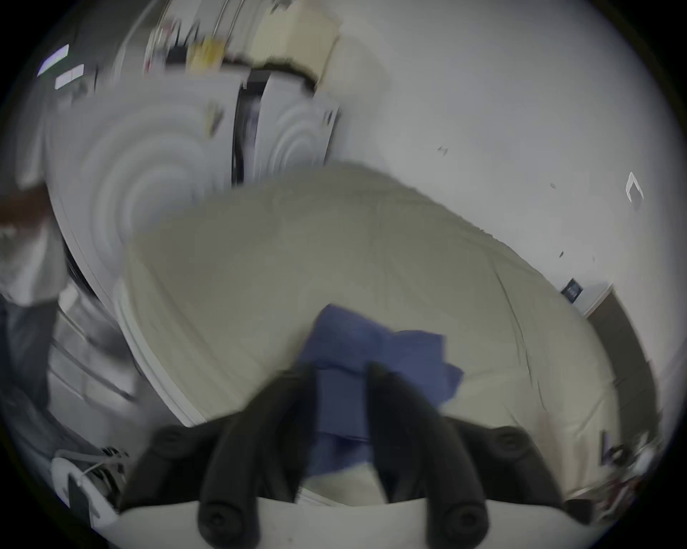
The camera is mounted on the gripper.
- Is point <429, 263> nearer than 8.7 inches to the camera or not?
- no
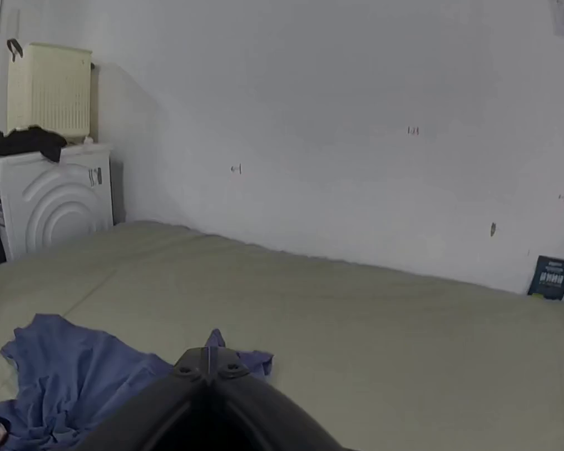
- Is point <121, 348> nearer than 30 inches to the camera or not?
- yes
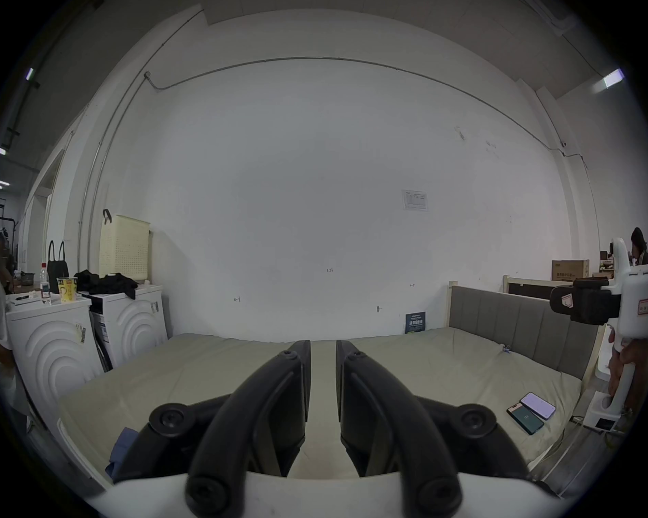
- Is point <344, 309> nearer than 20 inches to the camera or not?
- no
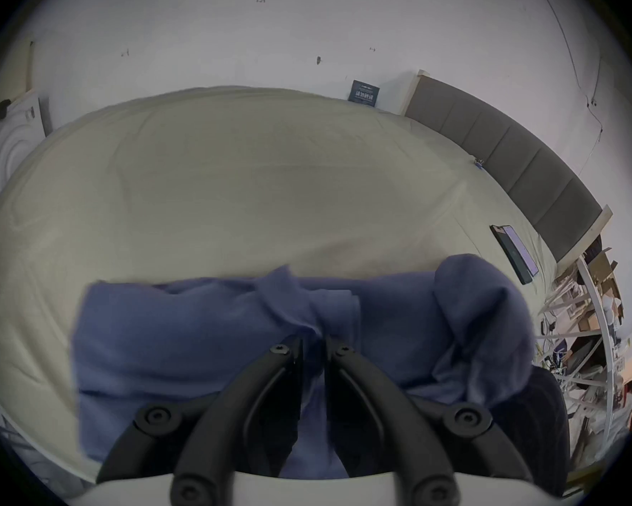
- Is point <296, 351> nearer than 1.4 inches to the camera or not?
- no
